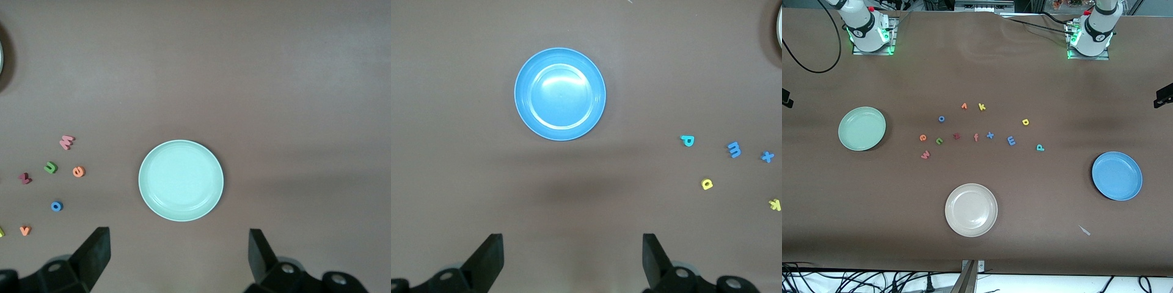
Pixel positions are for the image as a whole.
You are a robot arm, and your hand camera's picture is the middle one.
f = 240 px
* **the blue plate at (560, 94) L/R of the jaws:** Left
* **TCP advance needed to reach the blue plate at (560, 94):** 15 inches
